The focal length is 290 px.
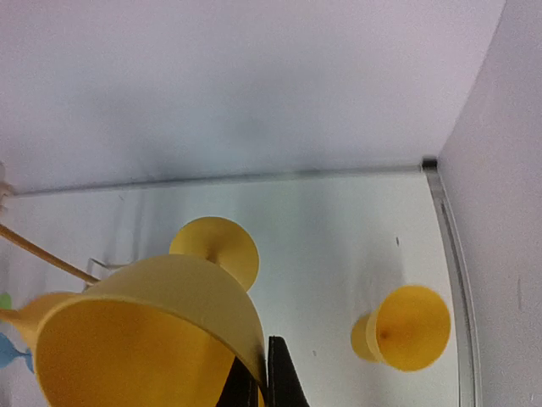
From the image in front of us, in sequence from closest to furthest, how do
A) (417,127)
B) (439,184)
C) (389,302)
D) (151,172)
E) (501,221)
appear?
(389,302)
(501,221)
(417,127)
(439,184)
(151,172)

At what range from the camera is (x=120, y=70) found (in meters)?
0.354

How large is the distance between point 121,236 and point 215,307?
1.668ft

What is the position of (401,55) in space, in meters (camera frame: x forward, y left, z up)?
(0.329, -0.185, 0.200)

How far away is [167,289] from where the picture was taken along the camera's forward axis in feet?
0.262

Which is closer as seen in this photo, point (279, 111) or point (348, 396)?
point (348, 396)

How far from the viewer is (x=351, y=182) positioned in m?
0.511

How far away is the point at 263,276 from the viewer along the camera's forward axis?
1.469 ft

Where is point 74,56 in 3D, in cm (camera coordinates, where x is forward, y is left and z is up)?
(31.9, 27.4, 21.2)

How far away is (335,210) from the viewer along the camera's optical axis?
0.488 m

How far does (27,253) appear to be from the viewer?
0.529 metres

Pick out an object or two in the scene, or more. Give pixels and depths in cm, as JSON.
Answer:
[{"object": "bowl wall", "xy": [145, 331], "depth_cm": 12.8}]

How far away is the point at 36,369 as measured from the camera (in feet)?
0.219

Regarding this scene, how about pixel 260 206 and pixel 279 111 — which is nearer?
pixel 279 111

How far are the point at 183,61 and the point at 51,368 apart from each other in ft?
1.228

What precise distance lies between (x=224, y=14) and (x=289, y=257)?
0.360 m

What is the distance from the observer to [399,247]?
1.442 feet

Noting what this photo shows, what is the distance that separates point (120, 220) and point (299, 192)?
356 mm
